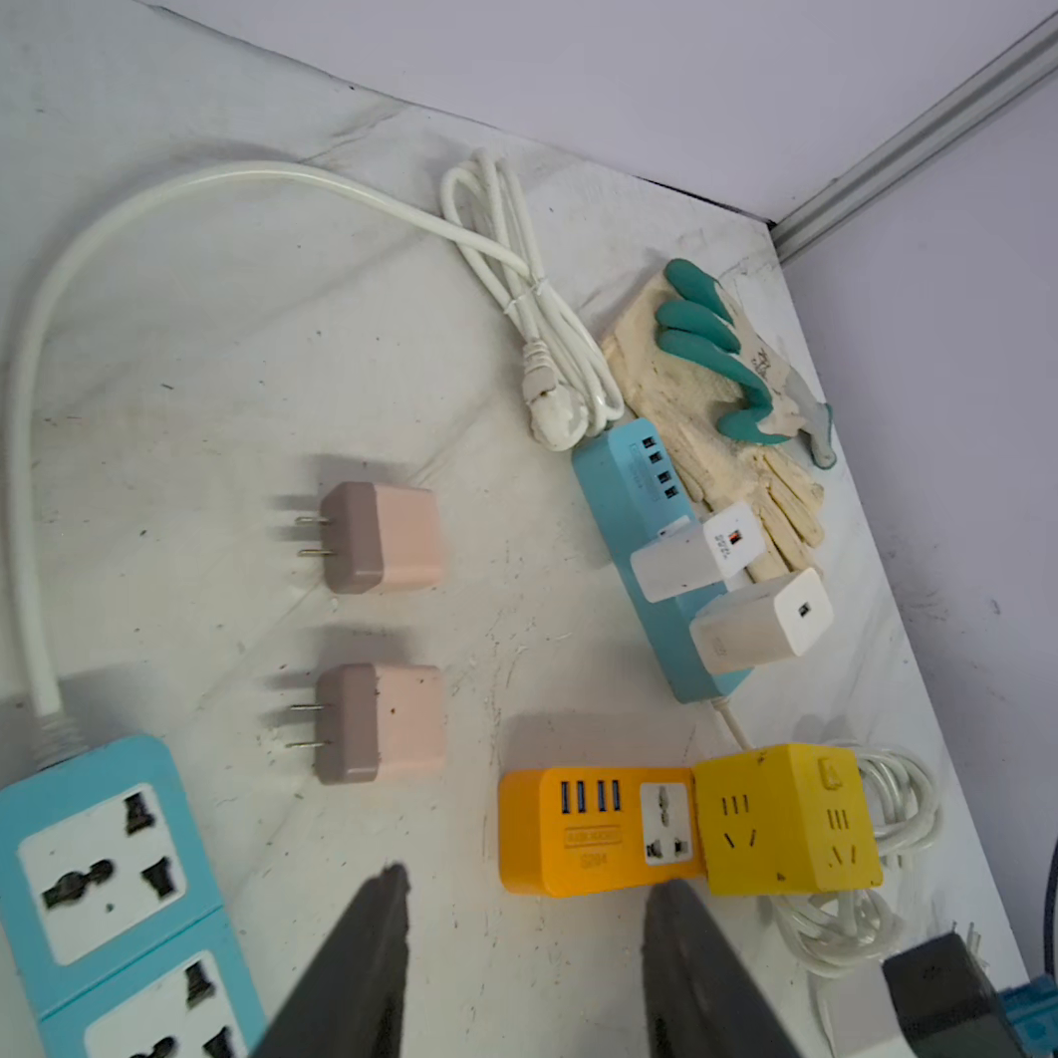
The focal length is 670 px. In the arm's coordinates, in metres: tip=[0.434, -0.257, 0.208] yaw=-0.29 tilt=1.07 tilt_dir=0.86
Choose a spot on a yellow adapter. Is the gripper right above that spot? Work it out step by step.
Yellow adapter: pixel (787, 837)
Going straight down, the gripper lands at: (234, 900)
Gap right in the picture ≈ 0.221 m
Gap up in the picture ≈ 0.021 m
Picture right, in the arm's axes = (cos(yaw), sin(yaw)) = (cos(-0.29), sin(-0.29)) = (0.958, -0.286)
Picture up, in the arm's axes = (-sin(yaw), cos(yaw)) = (0.286, 0.958)
Move = gap right × picture right + gap up × picture up = 0.221 × (0.958, -0.286) + 0.021 × (0.286, 0.958) = (0.218, -0.043) m
Target = tip + move = (0.434, -0.257) + (0.218, -0.043) = (0.652, -0.300) m
Distance to move = √(0.218² + (-0.043)²) = 0.222 m
Lined up (within 0.02 m)? 0.222 ≥ 0.02, so no
